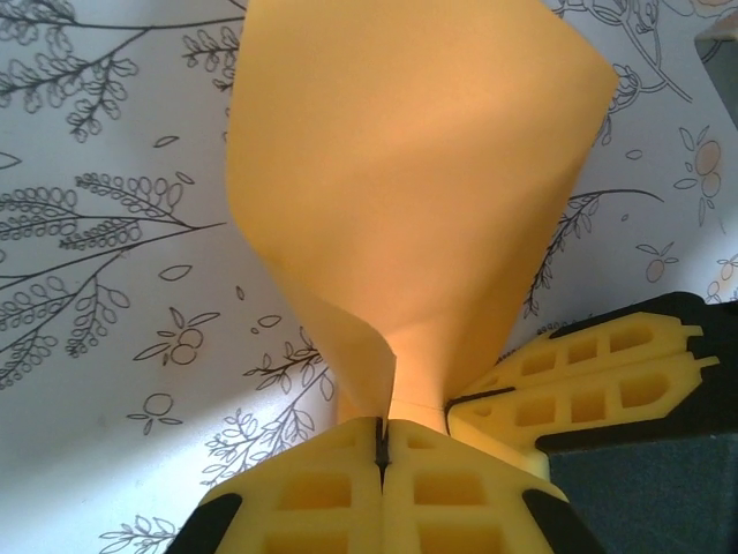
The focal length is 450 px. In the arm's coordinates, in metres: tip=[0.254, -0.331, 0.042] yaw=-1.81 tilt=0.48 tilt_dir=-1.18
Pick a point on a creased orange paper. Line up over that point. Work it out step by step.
Creased orange paper: pixel (411, 137)
Going straight down, the gripper lands at: (349, 403)
Offset right in the picture ~ 0.018 m
Offset up in the picture ~ 0.064 m
Picture right, in the arm's axes = (cos(yaw), sin(yaw)) = (cos(-1.81), sin(-1.81)) = (-0.237, -0.972)
Picture up, in the arm's axes = (-sin(yaw), cos(yaw)) = (0.972, -0.237)
Move = offset right * picture right + offset up * picture up = 0.018 * (-0.237, -0.972) + 0.064 * (0.972, -0.237) = (0.058, -0.033) m
Target = tip + move = (0.254, -0.331) + (0.058, -0.033) = (0.312, -0.364) m
Distance to move = sqrt(0.058**2 + (-0.033)**2) = 0.067 m
Lined up before moving (within 0.02 m)? 0.067 >= 0.02, so no
